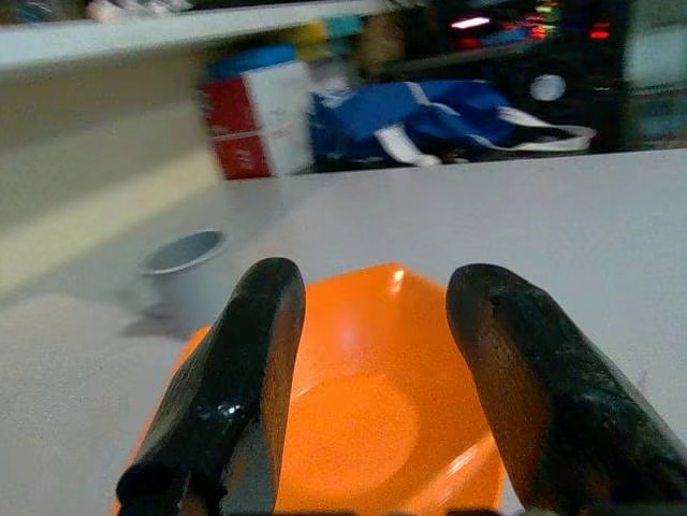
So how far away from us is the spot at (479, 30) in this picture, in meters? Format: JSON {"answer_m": 0.983}
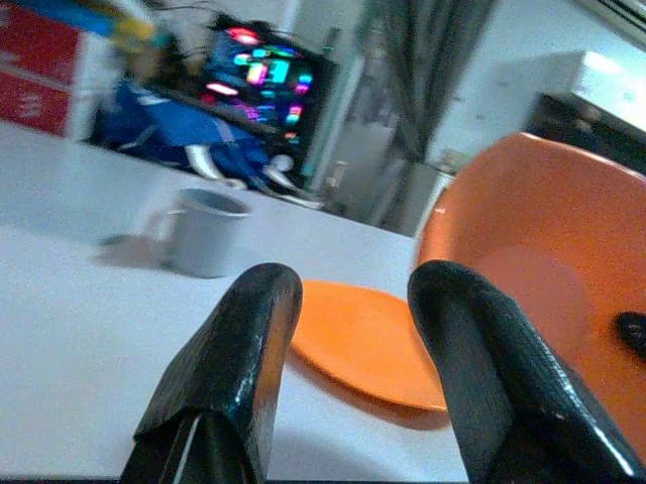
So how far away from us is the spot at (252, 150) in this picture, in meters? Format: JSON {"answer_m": 0.938}
